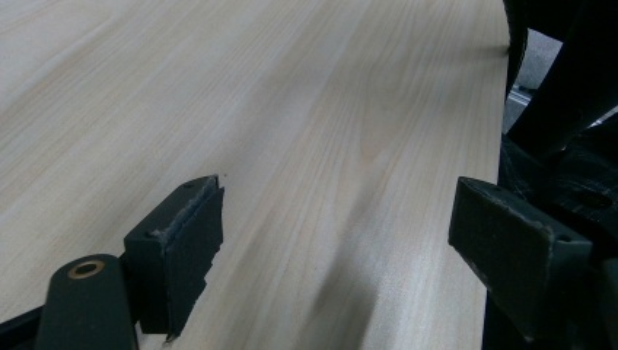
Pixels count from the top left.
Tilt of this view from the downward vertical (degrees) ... 30°
